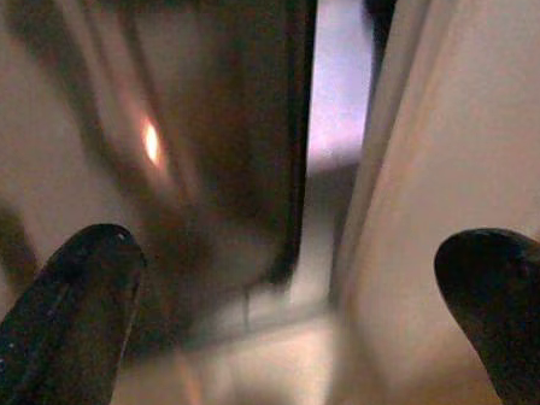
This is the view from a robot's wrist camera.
Prompt: what depth is the pale wall panel near (496, 117) at
In m, please.
Response: 0.310

Prompt: what depth is point (434, 35) at
In m, please.
Response: 0.329

Prompt: what depth is point (357, 264) at
In m, please.
Response: 0.661

Prompt: what depth is point (16, 358) at
In m, please.
Response: 0.059

Prompt: what depth is point (447, 210) at
In m, please.
Response: 0.406

